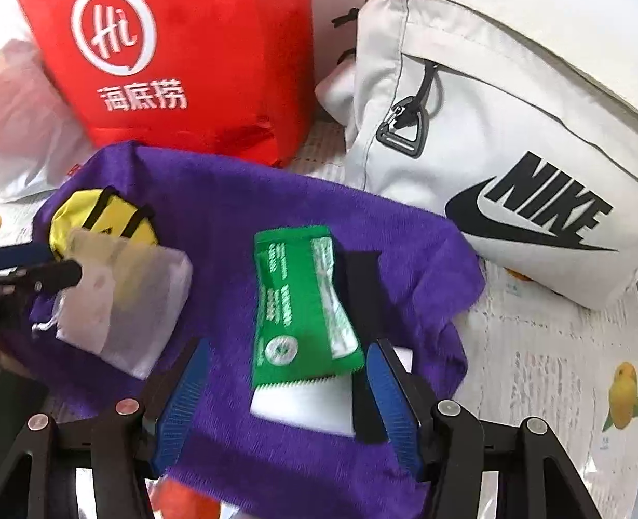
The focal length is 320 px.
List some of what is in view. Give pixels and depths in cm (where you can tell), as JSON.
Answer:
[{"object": "white Nike bag", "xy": [515, 143], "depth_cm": 15.8}, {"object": "white block", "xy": [308, 403], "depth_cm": 15.1}, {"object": "white mesh bag", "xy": [126, 304]}, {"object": "red bag", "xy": [178, 44], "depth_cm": 16.0}, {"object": "purple cloth", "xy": [230, 221], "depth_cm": 24.2}, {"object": "small yellow pouch", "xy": [95, 221], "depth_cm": 21.4}]

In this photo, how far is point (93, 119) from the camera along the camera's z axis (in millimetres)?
237

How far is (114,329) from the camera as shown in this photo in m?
0.18

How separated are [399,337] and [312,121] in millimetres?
232

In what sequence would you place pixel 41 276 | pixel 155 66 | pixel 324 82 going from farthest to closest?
pixel 324 82 → pixel 155 66 → pixel 41 276

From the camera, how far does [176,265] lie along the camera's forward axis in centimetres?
19.6

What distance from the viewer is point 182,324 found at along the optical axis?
0.20 meters

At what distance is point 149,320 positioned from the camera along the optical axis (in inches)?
7.41

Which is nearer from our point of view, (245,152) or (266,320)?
(266,320)

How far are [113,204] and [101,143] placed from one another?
0.11 metres

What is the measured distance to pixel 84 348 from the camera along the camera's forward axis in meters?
0.18

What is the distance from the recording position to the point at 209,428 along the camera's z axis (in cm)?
16.7

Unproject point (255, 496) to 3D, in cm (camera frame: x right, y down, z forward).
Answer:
(-2.9, 12.1, 12.8)

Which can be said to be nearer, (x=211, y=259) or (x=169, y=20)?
(x=169, y=20)

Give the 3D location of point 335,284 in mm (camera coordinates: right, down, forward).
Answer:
(11, 16, 201)

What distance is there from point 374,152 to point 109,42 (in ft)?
0.70

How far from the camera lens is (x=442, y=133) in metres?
0.18

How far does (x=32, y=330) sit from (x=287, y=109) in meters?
0.28
